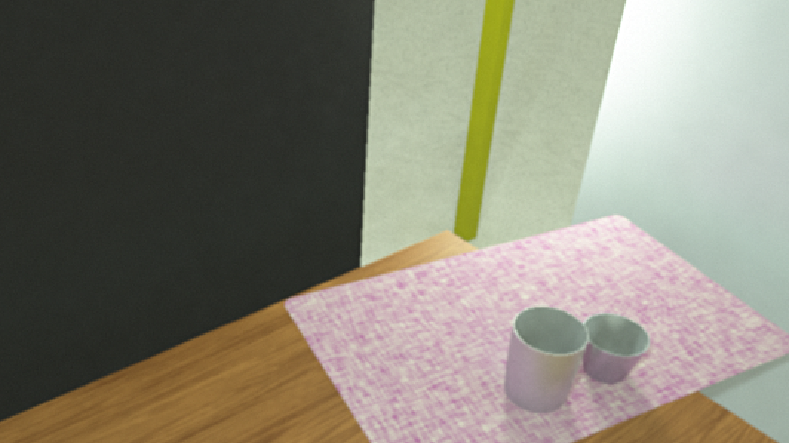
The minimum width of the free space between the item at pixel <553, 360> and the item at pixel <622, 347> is 22 mm.
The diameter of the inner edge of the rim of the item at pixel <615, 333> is 72 mm.
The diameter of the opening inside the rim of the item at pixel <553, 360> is 77 mm.
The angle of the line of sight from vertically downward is 58°.
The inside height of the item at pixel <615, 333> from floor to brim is 49 mm.
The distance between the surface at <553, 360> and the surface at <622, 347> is 163 mm.
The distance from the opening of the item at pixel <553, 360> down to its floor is 89 mm.
